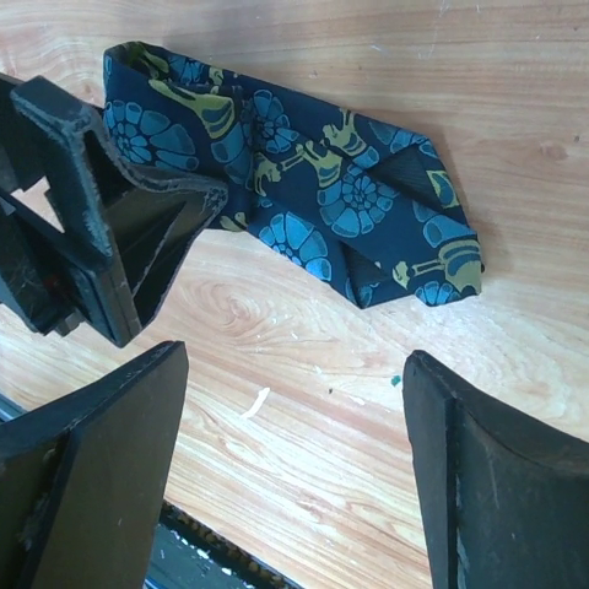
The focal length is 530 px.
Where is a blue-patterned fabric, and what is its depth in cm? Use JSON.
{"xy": [341, 190], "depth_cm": 22.2}
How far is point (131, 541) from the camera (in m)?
0.106
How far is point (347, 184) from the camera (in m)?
0.220
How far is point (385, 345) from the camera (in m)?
0.243
